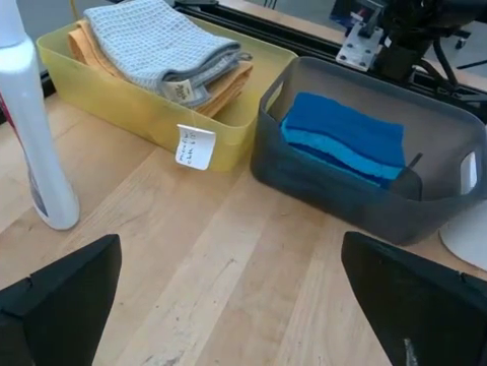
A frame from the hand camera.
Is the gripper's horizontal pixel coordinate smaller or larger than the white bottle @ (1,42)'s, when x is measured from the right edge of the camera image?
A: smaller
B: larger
A: smaller
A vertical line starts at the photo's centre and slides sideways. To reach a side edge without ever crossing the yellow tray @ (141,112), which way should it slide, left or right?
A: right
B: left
A: right
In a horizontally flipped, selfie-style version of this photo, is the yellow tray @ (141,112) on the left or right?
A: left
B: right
B: right
